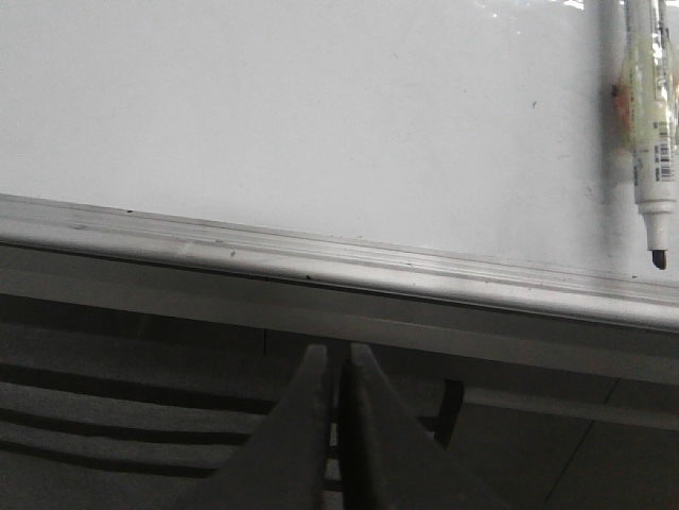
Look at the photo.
**At what distance from the camera does pixel (191, 309) appear? No need to be exact.**
9 in

**Is pixel (416, 440) set back farther from the camera than pixel (172, 78)? Write 1 for yes and 0 for no.**
0

**What's the depth to pixel (218, 204)? No need to be exact.**
9 in

**what is distance of pixel (57, 135) to the camera
No need to be exact.**
9 in

**Range to pixel (417, 73)? No need to be exact.**
9 in

